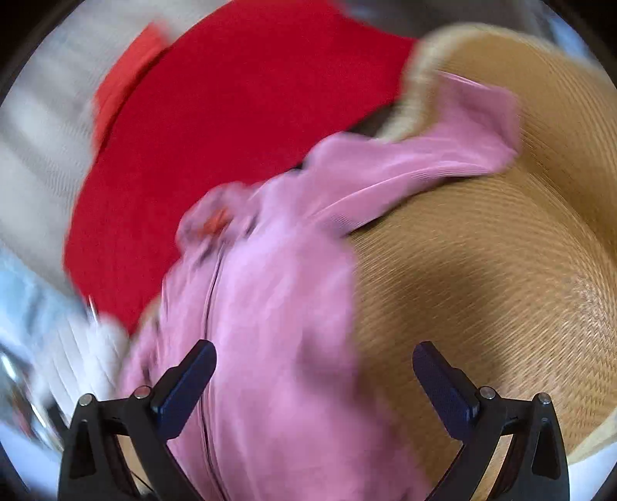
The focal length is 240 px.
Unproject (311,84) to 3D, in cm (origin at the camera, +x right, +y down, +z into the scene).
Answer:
(0.0, -36.5, 37.5)

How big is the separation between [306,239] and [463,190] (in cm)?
17.8

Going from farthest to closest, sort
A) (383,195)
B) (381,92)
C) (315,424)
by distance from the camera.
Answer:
(381,92) > (383,195) > (315,424)

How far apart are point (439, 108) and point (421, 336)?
32.6 centimetres

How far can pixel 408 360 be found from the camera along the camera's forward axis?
0.15 metres

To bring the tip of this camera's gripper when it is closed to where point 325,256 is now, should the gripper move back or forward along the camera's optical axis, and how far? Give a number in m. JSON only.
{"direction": "forward", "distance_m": 0.112}

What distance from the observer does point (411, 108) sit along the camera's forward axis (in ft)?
1.04

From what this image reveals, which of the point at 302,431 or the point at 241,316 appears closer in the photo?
the point at 302,431

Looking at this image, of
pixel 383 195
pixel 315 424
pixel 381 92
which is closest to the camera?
pixel 315 424

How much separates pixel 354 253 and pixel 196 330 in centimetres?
24.7

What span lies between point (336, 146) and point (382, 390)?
272 mm

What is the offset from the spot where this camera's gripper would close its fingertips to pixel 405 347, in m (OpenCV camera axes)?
(0.068, 0.022, 0.028)

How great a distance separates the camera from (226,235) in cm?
42.1

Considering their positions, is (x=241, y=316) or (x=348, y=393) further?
(x=241, y=316)

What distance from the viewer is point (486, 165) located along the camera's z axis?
0.638ft

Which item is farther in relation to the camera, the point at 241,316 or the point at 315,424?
the point at 241,316

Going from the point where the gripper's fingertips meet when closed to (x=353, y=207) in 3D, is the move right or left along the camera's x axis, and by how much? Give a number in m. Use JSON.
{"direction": "right", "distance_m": 0.041}

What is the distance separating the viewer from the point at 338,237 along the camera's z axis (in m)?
0.24

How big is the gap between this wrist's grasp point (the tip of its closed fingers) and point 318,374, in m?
0.07

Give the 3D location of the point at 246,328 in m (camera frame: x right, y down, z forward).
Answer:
(-0.072, 0.069, 0.255)

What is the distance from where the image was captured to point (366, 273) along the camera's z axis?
0.21 m

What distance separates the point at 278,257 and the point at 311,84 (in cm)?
36.5

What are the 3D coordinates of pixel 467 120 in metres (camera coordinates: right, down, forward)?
(0.209, -0.195, 0.222)

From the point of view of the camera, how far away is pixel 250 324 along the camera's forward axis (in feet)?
0.84

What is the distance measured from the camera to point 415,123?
12.45 inches

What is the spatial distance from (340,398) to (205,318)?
0.23 meters

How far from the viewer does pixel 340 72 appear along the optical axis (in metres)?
0.35
